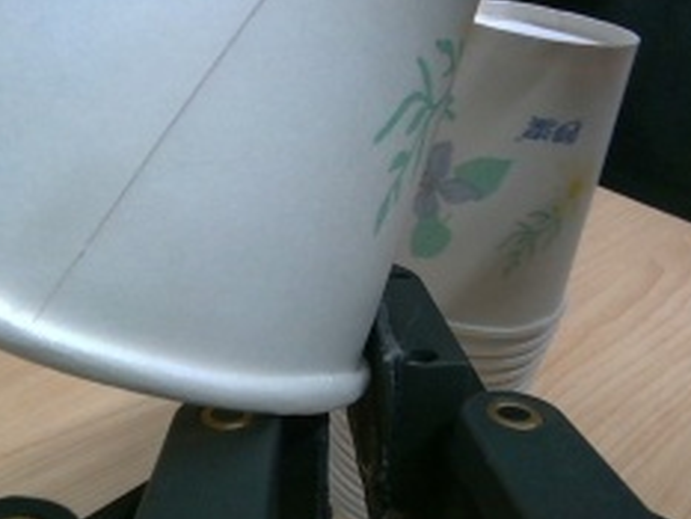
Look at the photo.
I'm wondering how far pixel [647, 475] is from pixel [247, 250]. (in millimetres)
Approx. 281 millimetres

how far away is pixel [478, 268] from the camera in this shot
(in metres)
Approx. 0.186 metres

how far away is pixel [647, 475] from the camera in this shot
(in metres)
Approx. 0.293 metres

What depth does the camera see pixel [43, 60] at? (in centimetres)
Approx. 6.2 centimetres

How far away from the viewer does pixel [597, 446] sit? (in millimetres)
Approx. 304 millimetres

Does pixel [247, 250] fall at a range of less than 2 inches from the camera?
No

